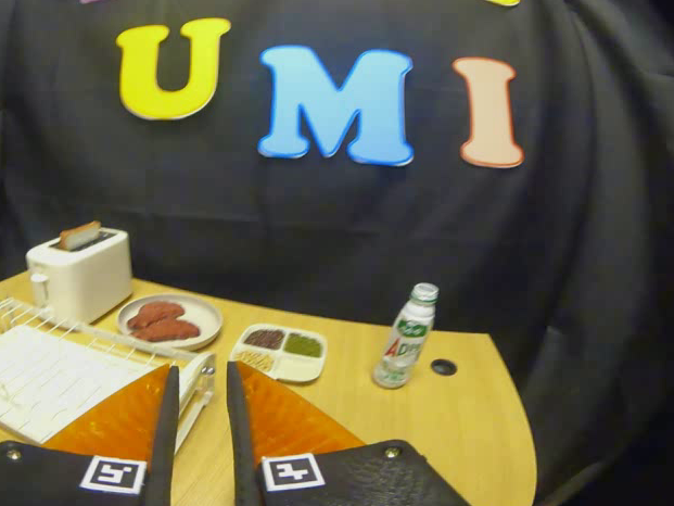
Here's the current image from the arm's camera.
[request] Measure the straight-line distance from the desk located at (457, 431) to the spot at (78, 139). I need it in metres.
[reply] ~1.084 m.
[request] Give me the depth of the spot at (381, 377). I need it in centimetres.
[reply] ~53.4 cm.
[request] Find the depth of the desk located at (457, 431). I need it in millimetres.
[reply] ~442 mm.
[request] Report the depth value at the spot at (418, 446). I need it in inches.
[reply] ~16.1 in.
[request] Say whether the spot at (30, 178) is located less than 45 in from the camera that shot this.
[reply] Yes.
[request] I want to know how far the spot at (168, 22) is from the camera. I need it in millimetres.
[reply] ~604 mm.
